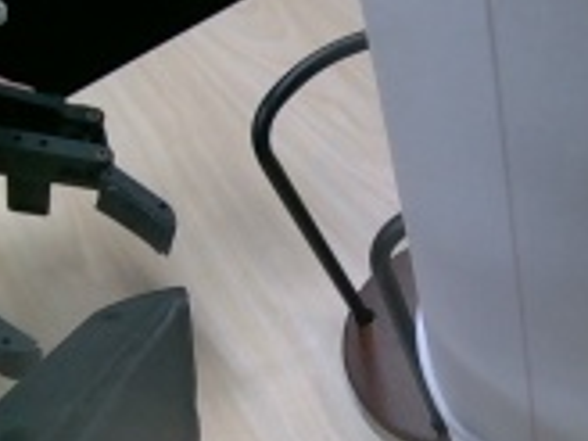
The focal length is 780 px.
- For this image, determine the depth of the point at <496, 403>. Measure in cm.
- 14.1 centimeters.
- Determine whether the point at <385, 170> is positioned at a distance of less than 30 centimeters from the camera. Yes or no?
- No.
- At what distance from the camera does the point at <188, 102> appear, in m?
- 0.523 meters.
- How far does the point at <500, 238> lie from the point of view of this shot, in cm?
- 11.6 centimeters.
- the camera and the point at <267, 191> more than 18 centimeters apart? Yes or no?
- Yes.
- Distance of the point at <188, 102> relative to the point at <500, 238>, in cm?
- 42.6 centimeters.
